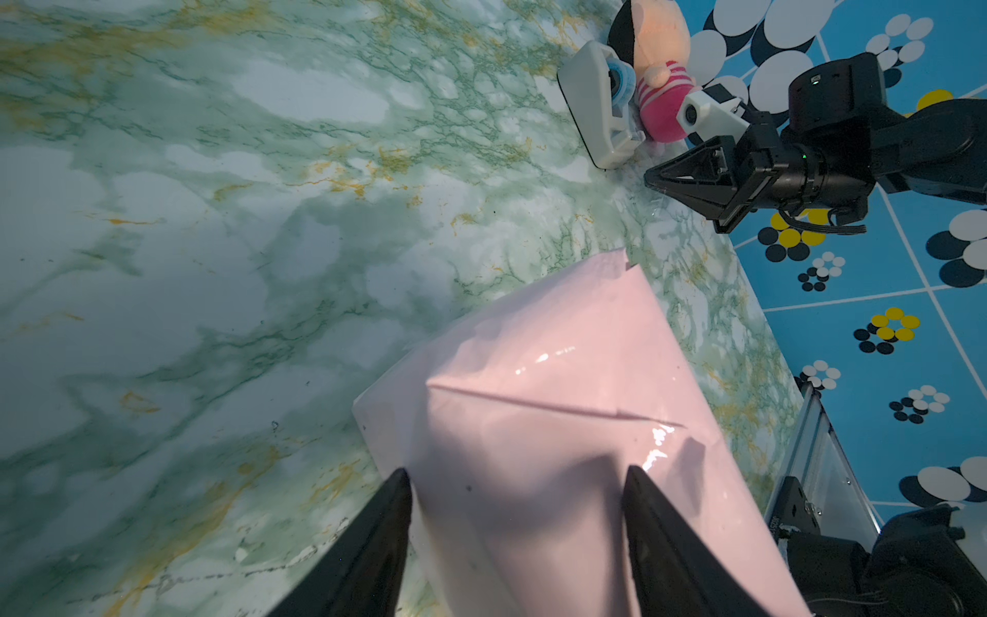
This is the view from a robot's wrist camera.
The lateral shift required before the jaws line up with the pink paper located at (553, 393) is 0.01 m to the right.
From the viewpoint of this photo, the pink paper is 0.09 m away.
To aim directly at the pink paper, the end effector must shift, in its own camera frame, up.
